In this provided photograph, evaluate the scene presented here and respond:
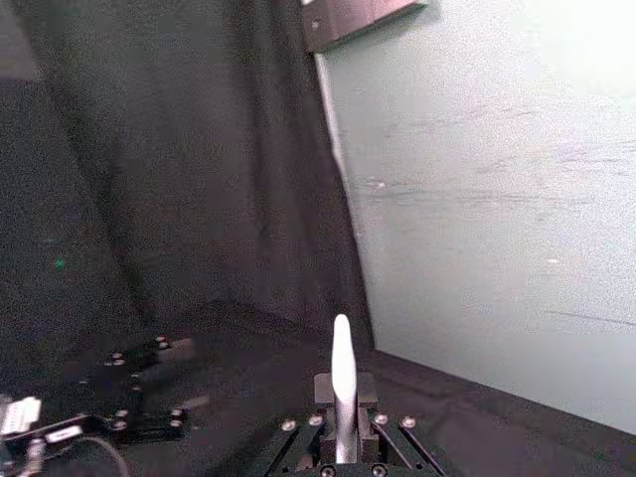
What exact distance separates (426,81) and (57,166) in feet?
2.156

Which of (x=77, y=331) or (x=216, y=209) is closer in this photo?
(x=77, y=331)

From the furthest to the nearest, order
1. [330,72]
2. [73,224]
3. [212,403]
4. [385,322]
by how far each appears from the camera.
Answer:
[385,322] → [330,72] → [73,224] → [212,403]

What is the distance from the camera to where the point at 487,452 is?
343 millimetres

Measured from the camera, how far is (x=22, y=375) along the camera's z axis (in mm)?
675

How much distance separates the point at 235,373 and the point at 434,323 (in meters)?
0.466

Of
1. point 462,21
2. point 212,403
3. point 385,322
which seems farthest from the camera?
point 385,322

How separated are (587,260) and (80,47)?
89.5cm

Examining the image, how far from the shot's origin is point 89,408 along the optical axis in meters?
0.319

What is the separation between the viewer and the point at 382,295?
92.8cm

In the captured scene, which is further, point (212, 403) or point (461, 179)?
point (461, 179)

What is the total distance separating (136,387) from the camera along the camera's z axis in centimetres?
34.3

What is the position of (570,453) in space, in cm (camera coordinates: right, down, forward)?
(21.1, 17.9, 32.3)

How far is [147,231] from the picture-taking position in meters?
0.774

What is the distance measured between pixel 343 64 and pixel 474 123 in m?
0.309

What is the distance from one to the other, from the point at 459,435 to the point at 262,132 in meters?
0.673

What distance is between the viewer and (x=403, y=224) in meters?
0.819

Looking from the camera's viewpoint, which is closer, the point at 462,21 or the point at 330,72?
the point at 462,21

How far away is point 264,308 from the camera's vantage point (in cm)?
91.5

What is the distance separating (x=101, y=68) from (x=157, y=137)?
145 mm

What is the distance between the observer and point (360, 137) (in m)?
0.830

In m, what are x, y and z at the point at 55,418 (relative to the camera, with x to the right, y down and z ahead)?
(-0.210, 0.144, 0.310)

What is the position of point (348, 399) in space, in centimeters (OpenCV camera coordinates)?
(1.1, 6.0, 14.5)
